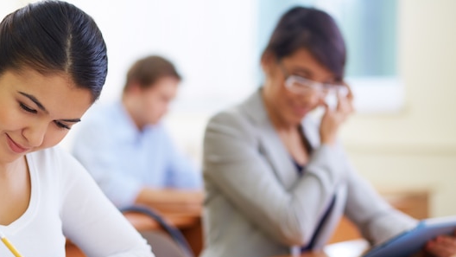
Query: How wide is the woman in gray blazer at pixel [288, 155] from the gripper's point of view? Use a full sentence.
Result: In reality, the woman in gray blazer at pixel [288, 155] is 0.45 m wide.
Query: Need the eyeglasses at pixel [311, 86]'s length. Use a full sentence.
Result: The overall length of the eyeglasses at pixel [311, 86] works out to 0.13 m.
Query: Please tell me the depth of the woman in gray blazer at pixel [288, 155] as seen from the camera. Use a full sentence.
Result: By my estimate, the woman in gray blazer at pixel [288, 155] is 2.64 m from the camera.
